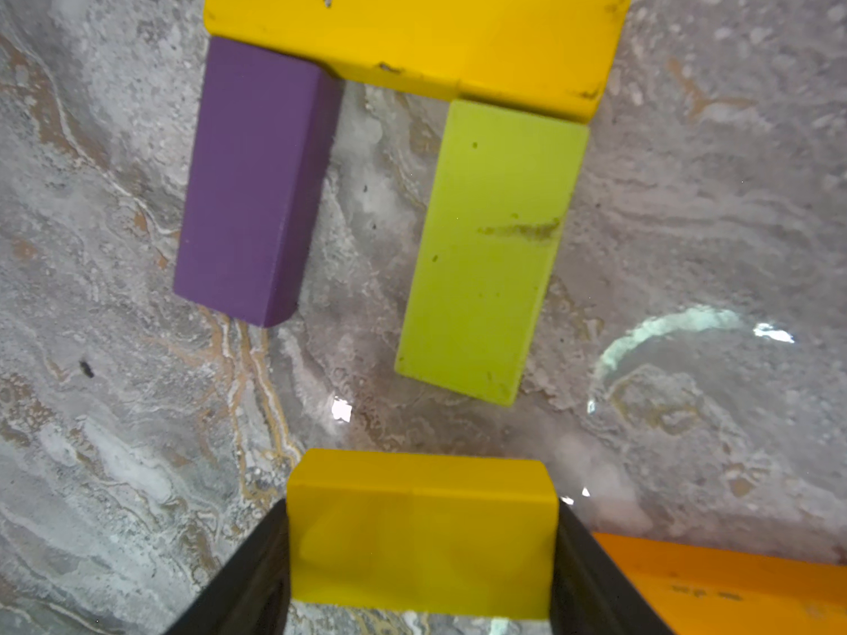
<question>Gripper aimed at the lime bar near column 488, row 249, within 3 centimeters?</question>
<answer>No.</answer>
<question>Gripper aimed at the yellow bar near column 417, row 26, within 5 centimeters?</question>
<answer>No.</answer>
<question>According to the camera on the gripper, do we move up or down to point at the orange block near column 781, row 589?</question>
<answer>Down.</answer>
<question>Gripper fingertips — closer to the yellow building block near column 420, row 536 or the purple bar near column 254, row 178?</question>
<answer>The yellow building block.</answer>
<question>In order to align with the orange block near column 781, row 589, should the arm translate left or right?</question>
<answer>Right.</answer>
